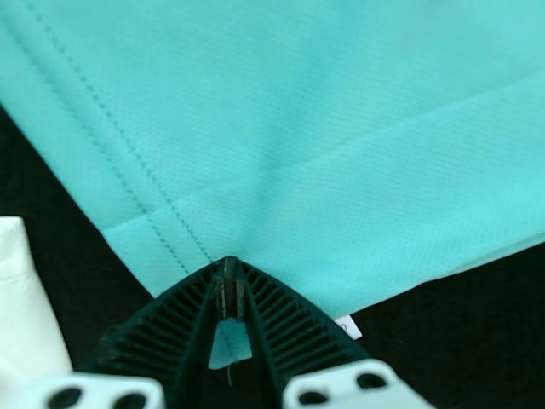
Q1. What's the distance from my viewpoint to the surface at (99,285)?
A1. It's about 0.141 metres away.

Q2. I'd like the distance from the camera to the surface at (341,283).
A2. Depth: 0.133 metres.

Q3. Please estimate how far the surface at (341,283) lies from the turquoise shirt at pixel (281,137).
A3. Just about 0.054 metres.

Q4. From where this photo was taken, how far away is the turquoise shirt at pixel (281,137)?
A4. It's about 0.123 metres away.

